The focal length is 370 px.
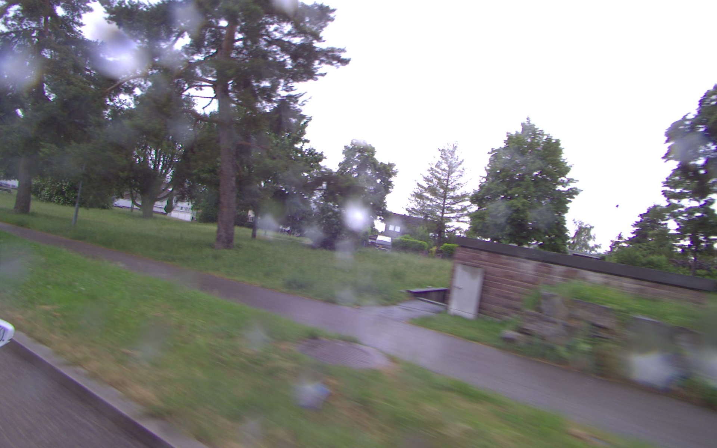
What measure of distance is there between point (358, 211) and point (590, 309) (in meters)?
20.3

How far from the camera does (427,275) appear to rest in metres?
15.8

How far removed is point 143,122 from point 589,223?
64952 mm

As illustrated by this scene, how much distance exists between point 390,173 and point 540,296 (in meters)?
25.0

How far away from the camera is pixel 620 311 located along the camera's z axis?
5506 millimetres

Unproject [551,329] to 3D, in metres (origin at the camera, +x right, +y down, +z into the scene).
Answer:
(2.90, 1.38, 5.59)

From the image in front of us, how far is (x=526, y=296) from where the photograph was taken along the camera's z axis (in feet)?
22.0

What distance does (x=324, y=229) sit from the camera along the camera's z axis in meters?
25.9

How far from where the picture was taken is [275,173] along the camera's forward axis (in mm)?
11568

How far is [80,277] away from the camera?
6.50 m

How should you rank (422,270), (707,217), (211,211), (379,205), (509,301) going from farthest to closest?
(211,211) → (379,205) → (707,217) → (422,270) → (509,301)

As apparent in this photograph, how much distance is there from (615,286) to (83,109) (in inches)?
641

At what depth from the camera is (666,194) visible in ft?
69.6

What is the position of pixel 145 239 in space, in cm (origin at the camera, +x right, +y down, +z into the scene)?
(-842, 22, 1444)

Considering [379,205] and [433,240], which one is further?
[433,240]

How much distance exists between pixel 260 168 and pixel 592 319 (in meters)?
9.29

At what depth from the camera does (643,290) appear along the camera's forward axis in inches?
269

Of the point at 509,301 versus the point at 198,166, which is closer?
the point at 509,301

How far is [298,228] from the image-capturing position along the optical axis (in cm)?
4874

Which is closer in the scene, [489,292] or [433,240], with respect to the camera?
[489,292]

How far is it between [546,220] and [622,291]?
1725 cm

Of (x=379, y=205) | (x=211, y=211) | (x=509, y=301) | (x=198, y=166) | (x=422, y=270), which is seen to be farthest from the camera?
(x=211, y=211)

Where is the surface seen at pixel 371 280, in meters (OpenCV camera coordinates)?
(0.33, 1.32, 10.96)
